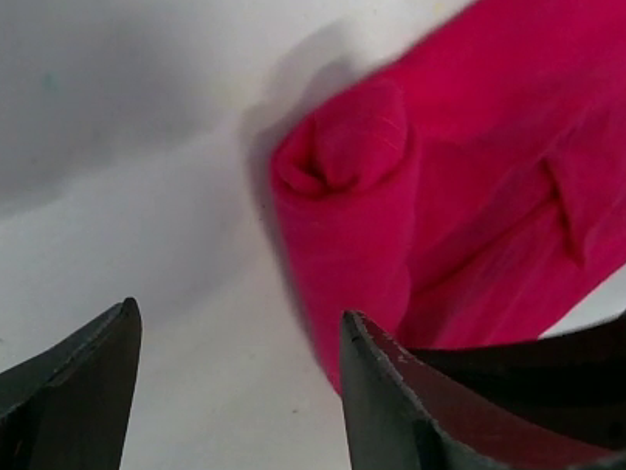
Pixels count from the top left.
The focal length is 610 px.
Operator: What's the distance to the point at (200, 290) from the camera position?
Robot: Maybe 21.9cm.
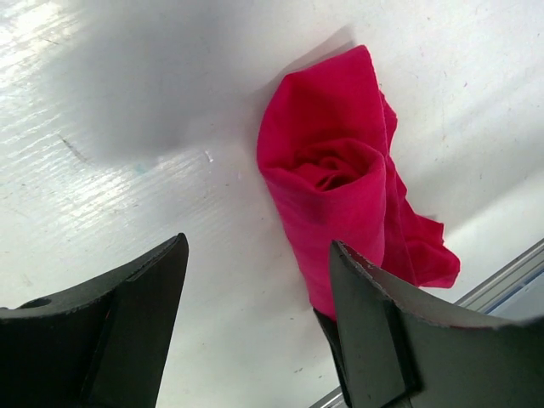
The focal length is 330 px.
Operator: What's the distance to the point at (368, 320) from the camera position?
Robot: Maybe 9.1cm.
